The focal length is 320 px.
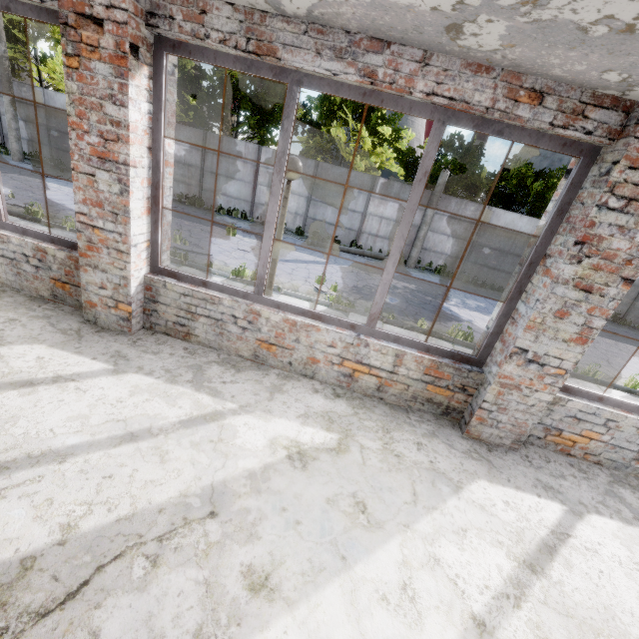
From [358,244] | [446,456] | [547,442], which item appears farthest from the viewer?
[358,244]

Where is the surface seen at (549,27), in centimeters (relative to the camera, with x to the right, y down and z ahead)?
(128, -163, 178)

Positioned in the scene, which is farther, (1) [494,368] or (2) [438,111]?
(1) [494,368]

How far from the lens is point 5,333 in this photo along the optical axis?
3232 mm

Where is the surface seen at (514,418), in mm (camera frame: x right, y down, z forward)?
(2031, 1034, 3324)

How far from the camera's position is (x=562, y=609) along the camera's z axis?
214 cm

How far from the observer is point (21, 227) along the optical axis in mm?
3738

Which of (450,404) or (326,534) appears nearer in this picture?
(326,534)

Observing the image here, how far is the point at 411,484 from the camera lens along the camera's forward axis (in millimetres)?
2758

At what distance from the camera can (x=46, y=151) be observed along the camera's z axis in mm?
18312

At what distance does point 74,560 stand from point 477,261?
1848cm

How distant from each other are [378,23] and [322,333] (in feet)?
8.54

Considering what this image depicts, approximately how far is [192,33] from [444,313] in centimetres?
1033

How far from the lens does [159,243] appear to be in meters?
3.55

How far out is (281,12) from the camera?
8.09 ft

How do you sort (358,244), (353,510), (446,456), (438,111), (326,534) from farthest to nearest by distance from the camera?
(358,244)
(446,456)
(438,111)
(353,510)
(326,534)

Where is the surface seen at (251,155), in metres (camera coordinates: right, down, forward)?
(-3.57, -8.56, 16.66)

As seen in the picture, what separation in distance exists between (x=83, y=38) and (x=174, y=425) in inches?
129

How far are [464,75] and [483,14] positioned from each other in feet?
2.25

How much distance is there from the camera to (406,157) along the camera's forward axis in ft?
66.2

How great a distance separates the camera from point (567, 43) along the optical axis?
74.2 inches

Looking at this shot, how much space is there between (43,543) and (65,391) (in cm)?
133
